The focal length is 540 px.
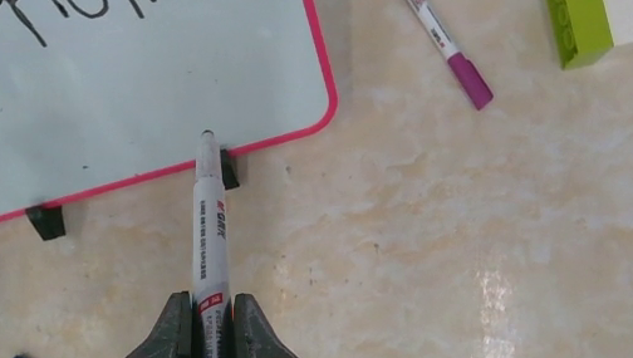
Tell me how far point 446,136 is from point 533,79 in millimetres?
66

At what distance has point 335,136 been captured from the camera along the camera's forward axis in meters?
0.404

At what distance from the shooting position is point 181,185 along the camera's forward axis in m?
0.411

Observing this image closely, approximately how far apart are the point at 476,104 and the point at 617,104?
0.285ft

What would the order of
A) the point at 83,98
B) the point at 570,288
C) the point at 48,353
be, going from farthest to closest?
the point at 48,353, the point at 570,288, the point at 83,98

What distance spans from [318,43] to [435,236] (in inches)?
6.02

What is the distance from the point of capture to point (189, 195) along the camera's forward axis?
410 millimetres

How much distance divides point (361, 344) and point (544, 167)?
17.0 cm

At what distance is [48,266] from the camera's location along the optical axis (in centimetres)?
41.4

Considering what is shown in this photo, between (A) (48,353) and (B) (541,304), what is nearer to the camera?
(B) (541,304)

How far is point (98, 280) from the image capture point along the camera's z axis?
0.408 meters

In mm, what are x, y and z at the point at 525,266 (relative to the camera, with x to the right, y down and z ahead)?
(136, 59, 378)

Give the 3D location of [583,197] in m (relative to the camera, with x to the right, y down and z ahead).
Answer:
(0.171, 0.014, 0.381)

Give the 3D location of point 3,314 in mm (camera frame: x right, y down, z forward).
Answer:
(-261, 112, 413)

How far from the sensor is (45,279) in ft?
1.355

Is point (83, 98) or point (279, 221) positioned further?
point (279, 221)

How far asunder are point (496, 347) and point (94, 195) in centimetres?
31.6

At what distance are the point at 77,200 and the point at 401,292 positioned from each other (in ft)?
0.821

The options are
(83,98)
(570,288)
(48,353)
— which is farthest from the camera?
(48,353)

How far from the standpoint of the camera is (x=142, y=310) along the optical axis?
1.315ft

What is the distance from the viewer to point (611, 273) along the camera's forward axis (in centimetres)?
37.3

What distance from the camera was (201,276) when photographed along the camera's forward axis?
13.6 cm

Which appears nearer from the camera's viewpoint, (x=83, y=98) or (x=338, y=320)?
(x=83, y=98)
